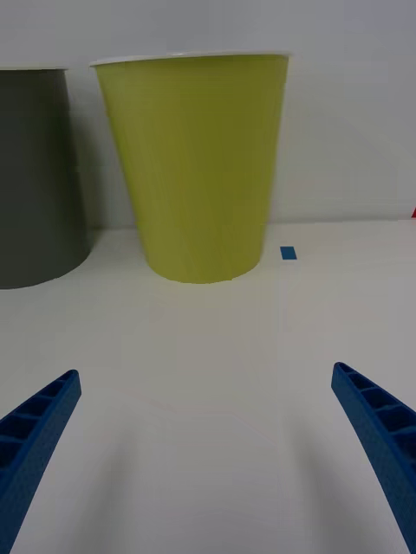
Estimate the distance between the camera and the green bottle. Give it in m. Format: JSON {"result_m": null}
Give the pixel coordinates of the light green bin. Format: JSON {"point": [198, 164]}
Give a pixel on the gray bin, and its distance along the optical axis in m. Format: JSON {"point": [35, 173], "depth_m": 0.361}
